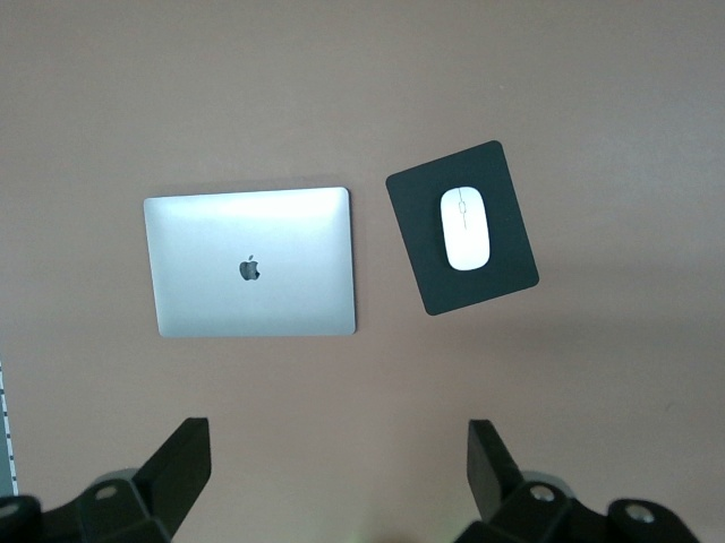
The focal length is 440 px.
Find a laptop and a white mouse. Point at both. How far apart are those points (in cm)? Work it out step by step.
Laptop: pixel (247, 265), depth ≈ 64.0 cm
White mouse: pixel (461, 204), depth ≈ 57.6 cm
Offset in the image plane ≈ 30.8 cm
Depth offset = 64.0 - 57.6 = 6.4 cm
Total distance = √(offset in the image plane² + depth offset²) = √(30.8² + 6.4²) = 31.5 cm
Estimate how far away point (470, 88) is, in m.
0.58
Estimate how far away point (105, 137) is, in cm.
64.0
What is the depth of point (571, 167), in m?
0.59
